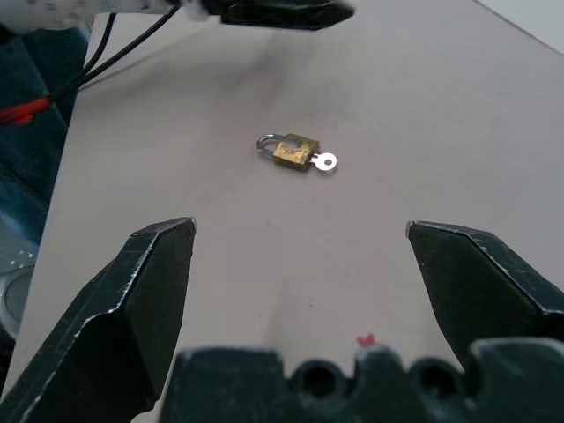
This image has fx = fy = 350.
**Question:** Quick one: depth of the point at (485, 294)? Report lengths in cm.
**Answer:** Approx. 6.9 cm

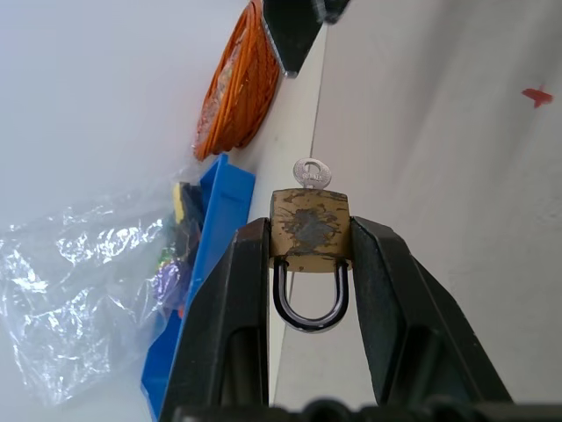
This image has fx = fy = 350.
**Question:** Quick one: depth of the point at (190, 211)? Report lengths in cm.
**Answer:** Approx. 52.7 cm

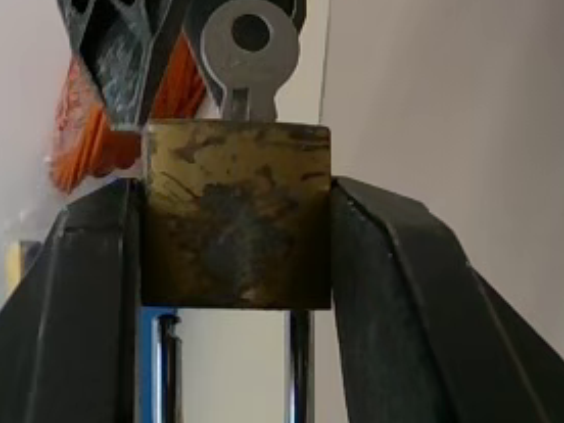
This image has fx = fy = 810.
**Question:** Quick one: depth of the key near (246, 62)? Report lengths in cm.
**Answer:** Approx. 10.7 cm

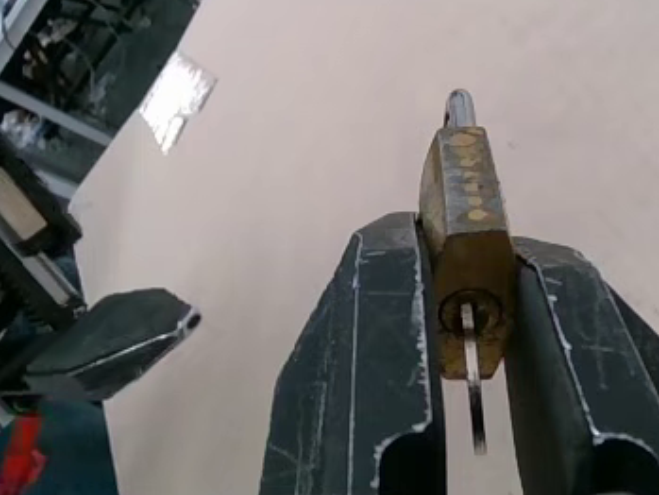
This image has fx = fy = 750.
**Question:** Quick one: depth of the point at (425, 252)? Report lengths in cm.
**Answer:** Approx. 8.7 cm

